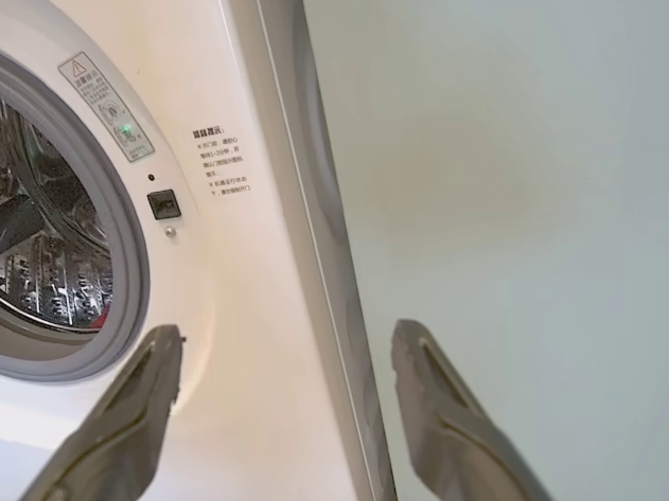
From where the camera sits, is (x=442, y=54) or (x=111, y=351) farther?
(x=111, y=351)

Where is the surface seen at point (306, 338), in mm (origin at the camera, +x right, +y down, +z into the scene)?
(-22, 71, 414)

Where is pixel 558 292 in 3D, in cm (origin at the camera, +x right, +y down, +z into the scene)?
(15.4, 3.0, 37.3)

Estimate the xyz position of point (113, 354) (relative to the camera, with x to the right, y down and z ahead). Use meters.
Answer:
(-0.214, 0.102, 0.485)

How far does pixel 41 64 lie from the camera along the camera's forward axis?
352 mm

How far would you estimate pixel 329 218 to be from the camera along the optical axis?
37.9cm

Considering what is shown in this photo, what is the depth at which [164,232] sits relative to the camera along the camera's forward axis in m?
0.41

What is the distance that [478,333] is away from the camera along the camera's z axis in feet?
1.30

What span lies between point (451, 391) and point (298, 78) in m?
0.28

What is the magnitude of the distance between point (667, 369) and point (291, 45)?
348 millimetres

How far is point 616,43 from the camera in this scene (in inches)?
11.68

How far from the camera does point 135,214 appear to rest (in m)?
0.41

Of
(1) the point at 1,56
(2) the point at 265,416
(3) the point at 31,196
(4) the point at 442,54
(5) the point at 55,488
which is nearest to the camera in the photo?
(5) the point at 55,488

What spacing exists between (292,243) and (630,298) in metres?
0.23

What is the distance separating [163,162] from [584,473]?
42.7cm

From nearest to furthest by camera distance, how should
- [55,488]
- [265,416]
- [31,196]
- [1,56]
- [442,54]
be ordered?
[55,488] < [442,54] < [1,56] < [265,416] < [31,196]

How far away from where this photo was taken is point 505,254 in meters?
0.36

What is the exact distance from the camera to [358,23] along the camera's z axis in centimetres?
30.6

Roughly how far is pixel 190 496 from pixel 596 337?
0.43 m

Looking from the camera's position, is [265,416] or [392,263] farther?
[265,416]

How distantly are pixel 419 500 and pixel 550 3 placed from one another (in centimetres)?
42.3

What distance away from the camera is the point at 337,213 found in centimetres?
37.8

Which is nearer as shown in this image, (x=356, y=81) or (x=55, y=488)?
(x=55, y=488)
